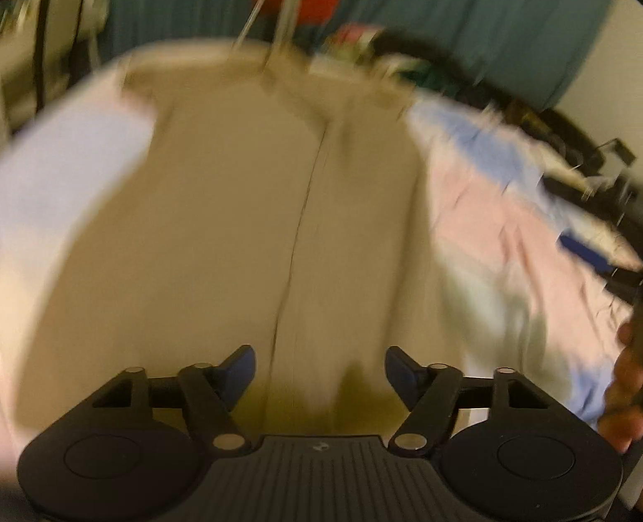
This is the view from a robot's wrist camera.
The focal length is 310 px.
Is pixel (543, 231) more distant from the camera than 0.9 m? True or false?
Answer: False.
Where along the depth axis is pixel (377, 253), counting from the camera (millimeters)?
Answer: It's 253 mm away.
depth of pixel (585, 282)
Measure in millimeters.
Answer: Approximately 362 mm.
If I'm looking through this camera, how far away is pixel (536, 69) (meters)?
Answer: About 1.305 m.
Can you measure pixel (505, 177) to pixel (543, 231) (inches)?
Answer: Looks like 5.1 in.
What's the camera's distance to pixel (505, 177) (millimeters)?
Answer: Estimated at 475 mm.
